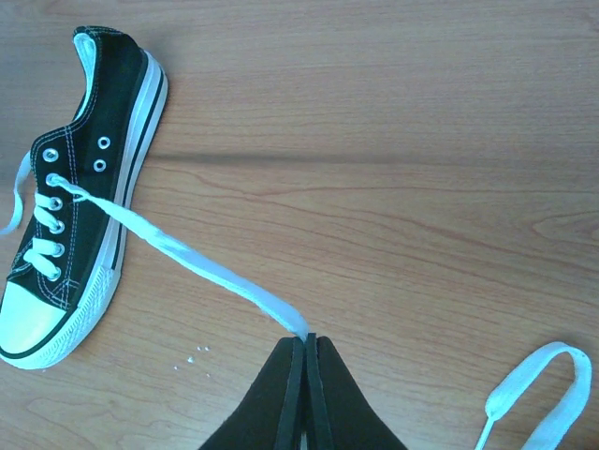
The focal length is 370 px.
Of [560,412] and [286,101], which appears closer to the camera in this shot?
[560,412]

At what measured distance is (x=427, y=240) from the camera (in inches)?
8.36

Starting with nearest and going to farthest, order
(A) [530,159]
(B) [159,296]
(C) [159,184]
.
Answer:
(A) [530,159], (B) [159,296], (C) [159,184]

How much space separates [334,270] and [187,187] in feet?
0.429

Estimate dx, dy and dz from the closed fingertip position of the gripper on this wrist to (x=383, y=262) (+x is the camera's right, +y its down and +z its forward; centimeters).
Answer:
(4.8, -1.1, 12.3)

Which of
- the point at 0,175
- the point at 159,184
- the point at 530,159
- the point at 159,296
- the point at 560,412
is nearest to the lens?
the point at 560,412

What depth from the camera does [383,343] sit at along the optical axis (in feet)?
0.684

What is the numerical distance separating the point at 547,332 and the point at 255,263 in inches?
6.66

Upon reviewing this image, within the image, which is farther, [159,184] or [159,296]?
[159,184]

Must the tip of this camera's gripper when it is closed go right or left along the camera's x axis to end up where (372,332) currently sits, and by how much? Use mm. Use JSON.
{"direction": "right", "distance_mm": 41}

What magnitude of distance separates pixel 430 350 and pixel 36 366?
263 millimetres

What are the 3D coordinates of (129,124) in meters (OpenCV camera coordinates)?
(-0.130, -0.077, 0.279)

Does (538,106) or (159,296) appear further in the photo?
(159,296)

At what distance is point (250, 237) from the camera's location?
25.1 centimetres

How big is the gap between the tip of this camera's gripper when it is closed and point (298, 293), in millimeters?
136

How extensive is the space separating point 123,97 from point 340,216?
18.7 centimetres

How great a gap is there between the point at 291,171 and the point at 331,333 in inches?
4.29

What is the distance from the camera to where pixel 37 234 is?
0.259m

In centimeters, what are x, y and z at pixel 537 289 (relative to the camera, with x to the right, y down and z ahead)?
(12.4, 3.4, 18.9)

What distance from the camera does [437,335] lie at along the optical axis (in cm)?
20.0

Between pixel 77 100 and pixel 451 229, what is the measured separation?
34.7cm

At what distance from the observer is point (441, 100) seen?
0.743 feet

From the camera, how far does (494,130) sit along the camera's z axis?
0.212 metres

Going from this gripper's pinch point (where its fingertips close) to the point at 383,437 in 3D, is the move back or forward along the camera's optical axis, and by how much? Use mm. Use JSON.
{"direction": "back", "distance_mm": 44}

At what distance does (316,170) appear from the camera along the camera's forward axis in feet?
0.803

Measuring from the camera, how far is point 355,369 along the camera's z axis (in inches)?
8.28

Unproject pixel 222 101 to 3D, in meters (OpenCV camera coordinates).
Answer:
(-0.060, -0.095, 0.284)
